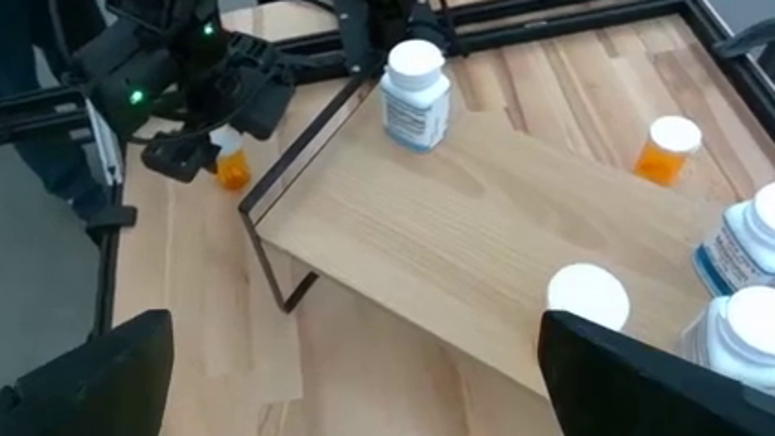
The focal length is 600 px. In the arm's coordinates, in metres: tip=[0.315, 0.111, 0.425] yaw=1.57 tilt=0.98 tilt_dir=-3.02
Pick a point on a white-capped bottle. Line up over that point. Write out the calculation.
White-capped bottle: at (750, 335)
Going straight down, the gripper lands: below the image
Gap right in the image ≈ 0.182 m
Gap up in the image ≈ 0.083 m
Image right, in the arm's axes = (cos(yaw), sin(yaw)) = (cos(1.57), sin(1.57)) = (0.001, 1.000)
Image up, in the arm's axes = (-sin(yaw), cos(yaw)) = (-1.000, 0.001)
Move = gap right × image right + gap up × image up = 0.182 × (0.001, 1.000) + 0.083 × (-1.000, 0.001) = (-0.083, 0.182) m
New position = tip + move = (0.315, 0.111) + (-0.083, 0.182) = (0.232, 0.293) m
Length of the move = √((-0.083)² + 0.182²) = 0.200 m
Already lined up (within 0.02 m)? 0.200 ≥ 0.02, so no
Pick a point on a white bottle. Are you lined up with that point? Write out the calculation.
White bottle: at (415, 85)
Going straight down, the gripper lands: below the image
Gap right in the image ≈ 0.032 m
Gap up in the image ≈ 0.298 m
Image right, in the arm's axes = (cos(yaw), sin(yaw)) = (cos(1.57), sin(1.57)) = (0.001, 1.000)
Image up, in the arm's axes = (-sin(yaw), cos(yaw)) = (-1.000, 0.001)
Move = gap right × image right + gap up × image up = 0.032 × (0.001, 1.000) + 0.298 × (-1.000, 0.001) = (-0.298, 0.032) m
New position = tip + move = (0.315, 0.111) + (-0.298, 0.032) = (0.017, 0.143) m
Length of the move = √((-0.298)² + 0.032²) = 0.300 m
Lined up (within 0.02 m)? 0.300 ≥ 0.02, so no
